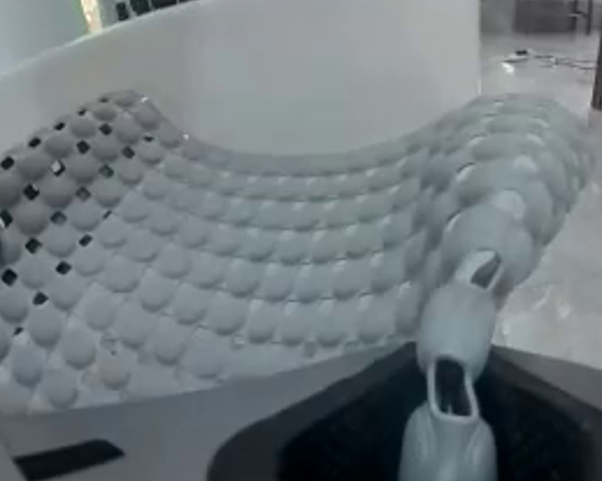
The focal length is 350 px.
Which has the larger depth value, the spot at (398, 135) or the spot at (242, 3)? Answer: The spot at (398, 135)
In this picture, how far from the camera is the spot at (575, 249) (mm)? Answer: About 590 mm
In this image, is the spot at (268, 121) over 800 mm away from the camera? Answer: No
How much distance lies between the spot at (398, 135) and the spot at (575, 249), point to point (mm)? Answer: About 535 mm
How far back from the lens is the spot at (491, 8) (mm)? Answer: About 2507 mm
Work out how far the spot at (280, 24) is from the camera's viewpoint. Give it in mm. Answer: About 322 mm
